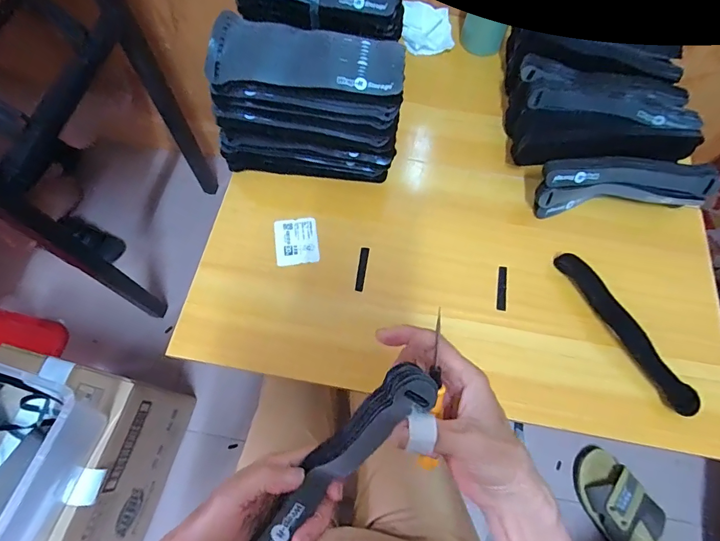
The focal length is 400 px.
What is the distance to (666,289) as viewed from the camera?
0.470m

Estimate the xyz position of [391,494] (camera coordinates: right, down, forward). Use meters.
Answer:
(0.036, 0.253, 0.461)

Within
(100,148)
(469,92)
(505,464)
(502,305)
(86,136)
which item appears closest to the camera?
(505,464)

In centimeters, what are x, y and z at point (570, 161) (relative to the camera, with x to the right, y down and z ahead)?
(23.9, -12.5, 45.5)

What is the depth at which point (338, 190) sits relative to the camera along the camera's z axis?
0.502 metres

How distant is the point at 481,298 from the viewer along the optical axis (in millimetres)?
457

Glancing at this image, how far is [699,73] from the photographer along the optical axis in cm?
65.4

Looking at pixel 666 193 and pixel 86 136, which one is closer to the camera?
pixel 666 193

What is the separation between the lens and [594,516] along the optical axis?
799mm

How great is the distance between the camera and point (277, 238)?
1.560 feet

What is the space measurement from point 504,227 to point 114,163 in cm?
103.2

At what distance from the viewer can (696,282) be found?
478mm

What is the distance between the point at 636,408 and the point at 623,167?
26.4 centimetres

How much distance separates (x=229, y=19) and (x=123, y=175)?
82.7cm

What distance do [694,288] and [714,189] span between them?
11.5cm

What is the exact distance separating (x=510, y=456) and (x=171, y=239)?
100.0 centimetres

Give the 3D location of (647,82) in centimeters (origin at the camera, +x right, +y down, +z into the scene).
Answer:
(34.8, -22.8, 48.3)

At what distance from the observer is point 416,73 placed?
647 mm

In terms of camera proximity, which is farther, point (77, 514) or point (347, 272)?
point (77, 514)

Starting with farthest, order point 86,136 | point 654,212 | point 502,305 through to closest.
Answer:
point 86,136
point 654,212
point 502,305

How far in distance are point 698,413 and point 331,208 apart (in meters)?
0.442

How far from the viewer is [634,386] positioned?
43.0 centimetres

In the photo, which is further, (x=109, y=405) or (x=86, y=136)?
(x=86, y=136)
